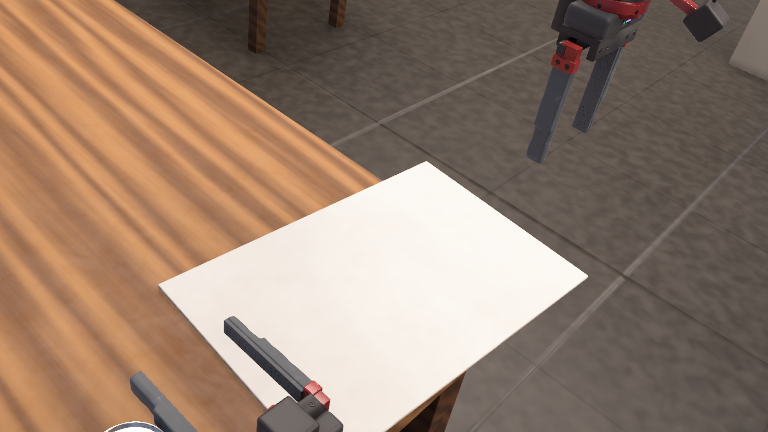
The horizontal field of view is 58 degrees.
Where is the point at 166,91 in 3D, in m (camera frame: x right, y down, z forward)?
(-0.347, -0.198, 1.106)

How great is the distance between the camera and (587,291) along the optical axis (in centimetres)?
199.0

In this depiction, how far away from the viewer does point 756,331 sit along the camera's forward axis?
1.97m

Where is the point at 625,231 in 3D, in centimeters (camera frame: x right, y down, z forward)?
(77.7, 5.0, 223.4)

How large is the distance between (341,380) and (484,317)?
7.81 inches

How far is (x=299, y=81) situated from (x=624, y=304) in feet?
4.71

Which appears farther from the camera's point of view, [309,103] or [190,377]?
[309,103]

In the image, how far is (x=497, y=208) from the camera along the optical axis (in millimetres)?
2227

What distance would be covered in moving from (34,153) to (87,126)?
90 mm

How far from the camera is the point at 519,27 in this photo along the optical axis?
3.35 meters

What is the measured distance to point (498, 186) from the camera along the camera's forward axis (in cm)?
232.0

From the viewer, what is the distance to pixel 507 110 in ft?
8.92

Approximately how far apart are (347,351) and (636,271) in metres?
1.56

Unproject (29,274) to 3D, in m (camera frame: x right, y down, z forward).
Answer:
(-0.398, 0.066, 0.779)

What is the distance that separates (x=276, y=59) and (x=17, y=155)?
1.91 meters

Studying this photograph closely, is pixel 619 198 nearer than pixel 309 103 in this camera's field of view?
Yes

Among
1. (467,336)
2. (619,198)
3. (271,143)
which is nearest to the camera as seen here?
(467,336)

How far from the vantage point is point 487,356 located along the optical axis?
1.75m

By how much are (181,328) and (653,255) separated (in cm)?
176.2

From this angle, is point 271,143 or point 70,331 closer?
point 70,331

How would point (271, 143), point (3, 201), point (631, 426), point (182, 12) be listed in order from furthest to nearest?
point (182, 12) > point (631, 426) > point (271, 143) > point (3, 201)

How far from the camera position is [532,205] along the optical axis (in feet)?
7.44

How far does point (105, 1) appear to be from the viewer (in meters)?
1.31
